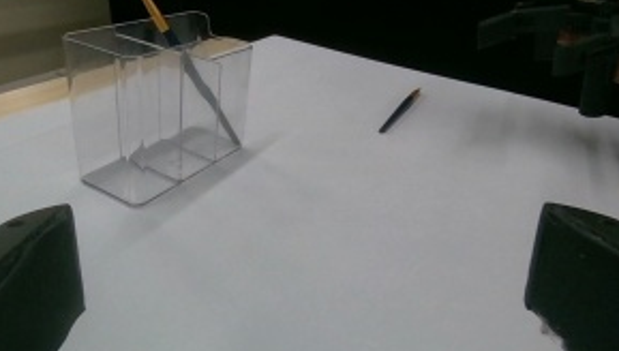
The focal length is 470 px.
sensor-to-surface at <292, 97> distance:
51.5 centimeters
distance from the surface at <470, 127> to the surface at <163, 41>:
32.7 centimeters
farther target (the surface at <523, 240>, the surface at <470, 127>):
The surface at <470, 127>
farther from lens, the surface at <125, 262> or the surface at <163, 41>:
The surface at <163, 41>
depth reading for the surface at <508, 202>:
37.8 centimeters
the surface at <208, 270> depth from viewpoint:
25.6 centimeters
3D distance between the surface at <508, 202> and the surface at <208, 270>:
24.4 centimeters
